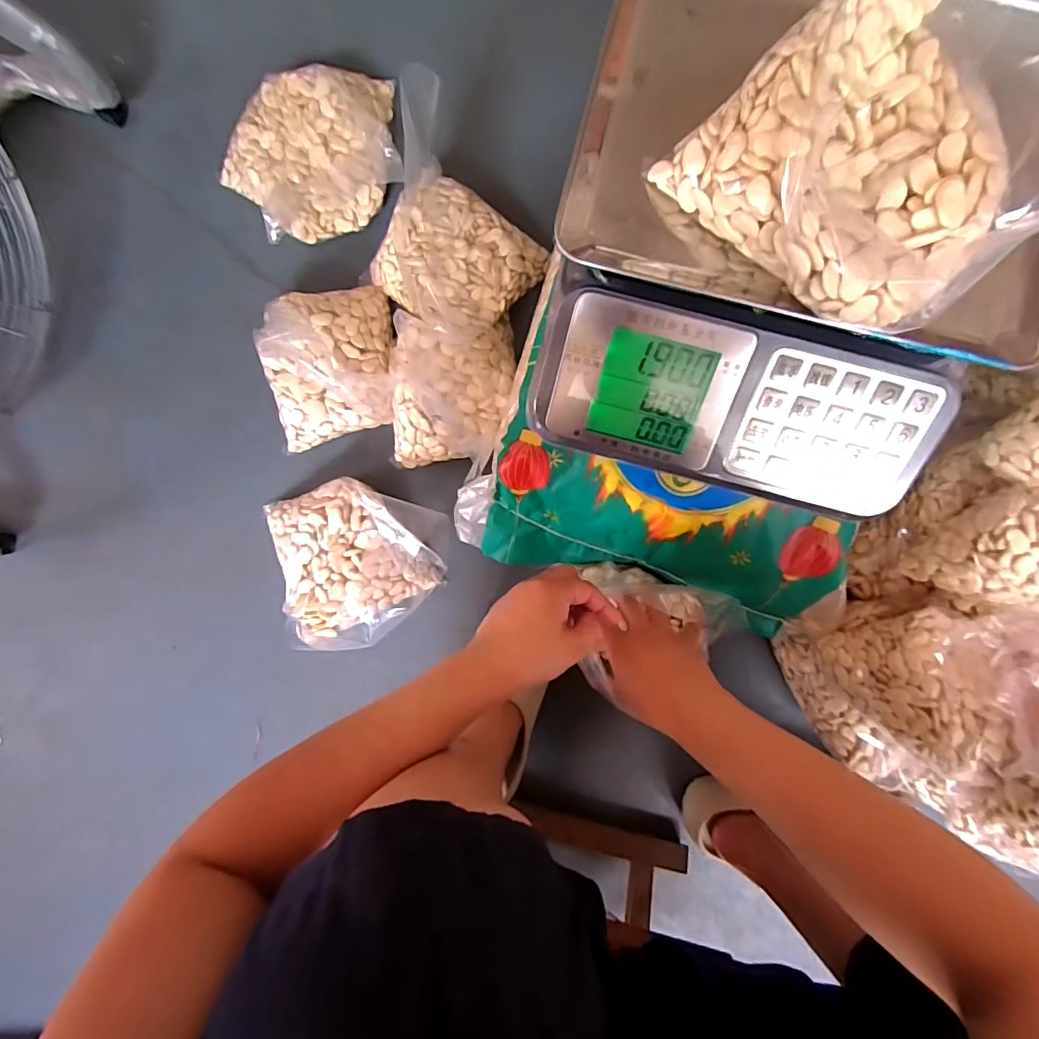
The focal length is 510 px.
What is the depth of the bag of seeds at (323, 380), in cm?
58.1
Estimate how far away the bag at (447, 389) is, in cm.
57.9
